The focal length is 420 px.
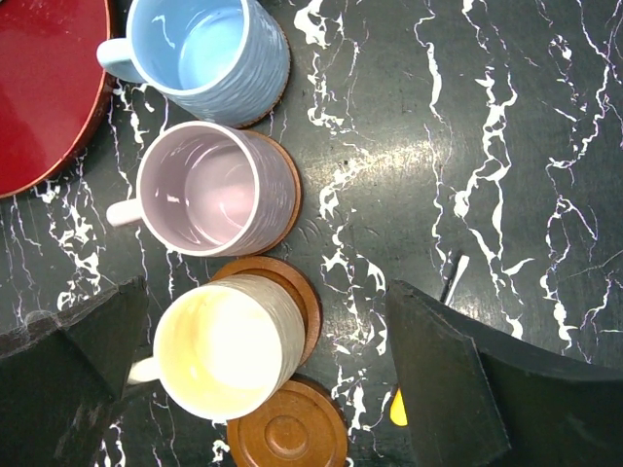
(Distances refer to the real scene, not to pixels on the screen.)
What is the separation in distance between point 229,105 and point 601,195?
28.3 cm

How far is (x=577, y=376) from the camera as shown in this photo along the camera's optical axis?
0.212 ft

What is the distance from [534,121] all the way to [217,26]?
258mm

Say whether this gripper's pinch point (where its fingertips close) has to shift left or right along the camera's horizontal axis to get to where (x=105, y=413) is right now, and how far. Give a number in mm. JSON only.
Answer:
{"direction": "left", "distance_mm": 39}

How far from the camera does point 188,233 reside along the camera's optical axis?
325 mm

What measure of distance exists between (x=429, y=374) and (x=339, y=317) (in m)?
0.260

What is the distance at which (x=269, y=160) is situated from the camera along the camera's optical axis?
0.995ft

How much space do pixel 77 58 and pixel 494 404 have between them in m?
0.454

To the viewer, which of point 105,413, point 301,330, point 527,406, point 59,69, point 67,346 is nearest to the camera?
point 527,406

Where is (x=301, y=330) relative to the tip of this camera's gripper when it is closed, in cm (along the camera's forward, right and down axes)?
(17.4, 0.9, 5.5)

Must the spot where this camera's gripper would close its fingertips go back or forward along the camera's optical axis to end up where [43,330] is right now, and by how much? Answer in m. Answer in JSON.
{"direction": "back", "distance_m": 0.058}

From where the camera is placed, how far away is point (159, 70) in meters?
0.305

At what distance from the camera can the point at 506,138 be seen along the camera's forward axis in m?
0.333

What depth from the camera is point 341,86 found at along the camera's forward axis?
0.353 meters

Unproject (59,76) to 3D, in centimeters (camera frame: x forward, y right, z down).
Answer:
(39.7, -24.7, -15.4)

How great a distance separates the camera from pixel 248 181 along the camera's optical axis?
1.165 ft

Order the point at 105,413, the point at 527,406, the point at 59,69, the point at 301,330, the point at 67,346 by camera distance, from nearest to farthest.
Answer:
the point at 527,406 → the point at 67,346 → the point at 105,413 → the point at 301,330 → the point at 59,69

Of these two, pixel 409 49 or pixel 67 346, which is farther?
pixel 409 49

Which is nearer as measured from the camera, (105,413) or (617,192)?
(105,413)

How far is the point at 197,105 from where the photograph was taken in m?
0.300

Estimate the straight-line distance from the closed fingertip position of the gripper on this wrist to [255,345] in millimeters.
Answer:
183

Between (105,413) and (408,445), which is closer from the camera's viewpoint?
(105,413)

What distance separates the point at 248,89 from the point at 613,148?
10.65 inches

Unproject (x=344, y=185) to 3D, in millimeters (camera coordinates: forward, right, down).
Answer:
(358, 27, -40)

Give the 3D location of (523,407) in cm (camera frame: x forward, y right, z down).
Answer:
(6.7, 3.3, 2.7)

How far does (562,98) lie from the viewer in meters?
0.325

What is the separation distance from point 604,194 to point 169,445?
0.434 m
